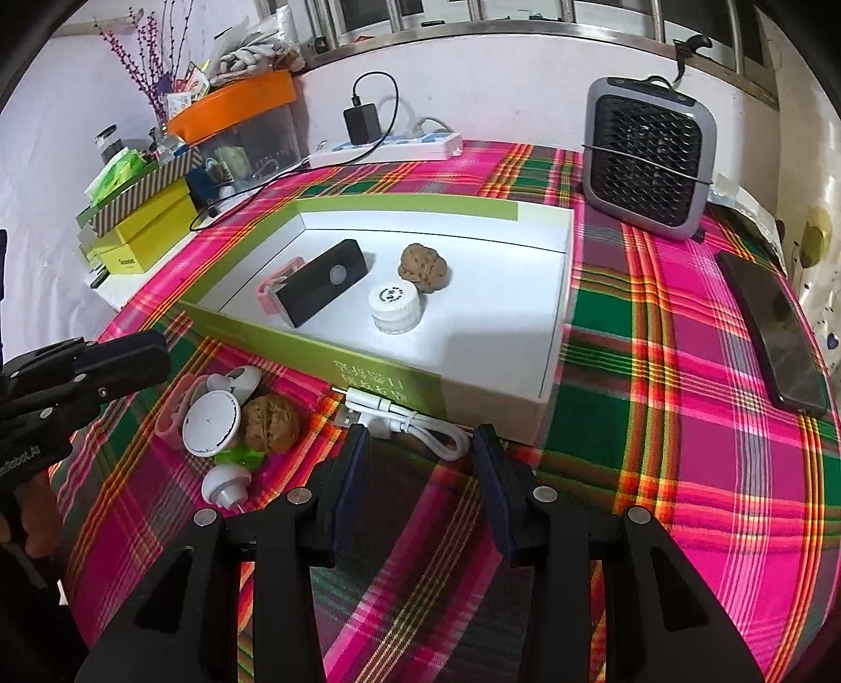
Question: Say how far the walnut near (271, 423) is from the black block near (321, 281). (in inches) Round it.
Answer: 4 in

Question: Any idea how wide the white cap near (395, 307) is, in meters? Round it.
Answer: 0.03 m

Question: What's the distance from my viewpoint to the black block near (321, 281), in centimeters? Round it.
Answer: 19 cm

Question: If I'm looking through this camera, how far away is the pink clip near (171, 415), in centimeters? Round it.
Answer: 15 cm

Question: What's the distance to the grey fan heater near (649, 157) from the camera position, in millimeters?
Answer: 172 mm

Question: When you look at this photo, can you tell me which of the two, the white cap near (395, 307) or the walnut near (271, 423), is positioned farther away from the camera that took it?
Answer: The white cap

